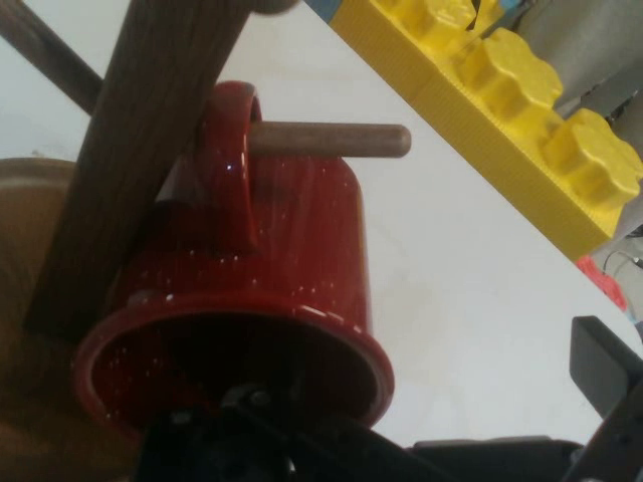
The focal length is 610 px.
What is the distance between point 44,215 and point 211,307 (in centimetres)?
14.5

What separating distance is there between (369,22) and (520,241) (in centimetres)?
39.9

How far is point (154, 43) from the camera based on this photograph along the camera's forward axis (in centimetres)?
13.5

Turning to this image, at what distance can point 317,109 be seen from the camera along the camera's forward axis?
42.3 cm

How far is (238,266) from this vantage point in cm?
16.6

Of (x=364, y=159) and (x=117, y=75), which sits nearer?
(x=117, y=75)

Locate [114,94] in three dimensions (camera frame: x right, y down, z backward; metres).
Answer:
(-0.050, -0.035, -0.147)

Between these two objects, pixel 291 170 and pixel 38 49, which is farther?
pixel 291 170

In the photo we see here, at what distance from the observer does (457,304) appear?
15.34 inches

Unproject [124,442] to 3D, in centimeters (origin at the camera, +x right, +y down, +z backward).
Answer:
(-7.6, 7.7, -23.4)

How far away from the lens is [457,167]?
18.73 inches

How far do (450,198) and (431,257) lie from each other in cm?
6.7

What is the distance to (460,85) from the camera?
0.743 meters

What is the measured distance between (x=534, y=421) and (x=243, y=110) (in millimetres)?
293

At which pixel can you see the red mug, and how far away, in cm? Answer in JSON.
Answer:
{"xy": [291, 272], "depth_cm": 17.0}

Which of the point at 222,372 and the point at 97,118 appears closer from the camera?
the point at 97,118

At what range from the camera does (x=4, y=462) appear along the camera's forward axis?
0.691ft

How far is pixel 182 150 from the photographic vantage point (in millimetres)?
162
